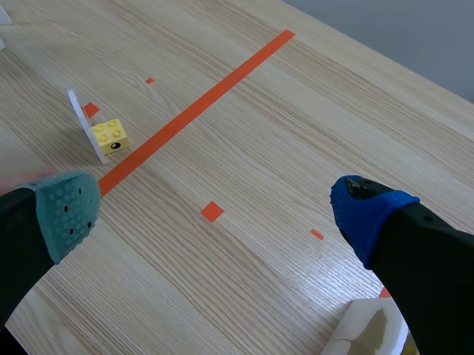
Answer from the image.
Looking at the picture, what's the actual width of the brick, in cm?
3.5
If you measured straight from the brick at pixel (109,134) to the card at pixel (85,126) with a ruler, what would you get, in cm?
2.7
